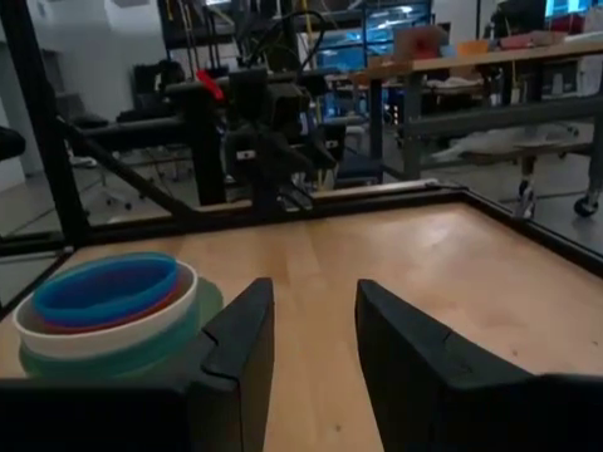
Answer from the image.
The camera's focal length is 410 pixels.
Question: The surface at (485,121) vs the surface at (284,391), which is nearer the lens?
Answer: the surface at (284,391)

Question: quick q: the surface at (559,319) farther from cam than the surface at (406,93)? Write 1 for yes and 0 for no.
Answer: 0

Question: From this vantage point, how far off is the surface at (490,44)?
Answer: 226.0 centimetres

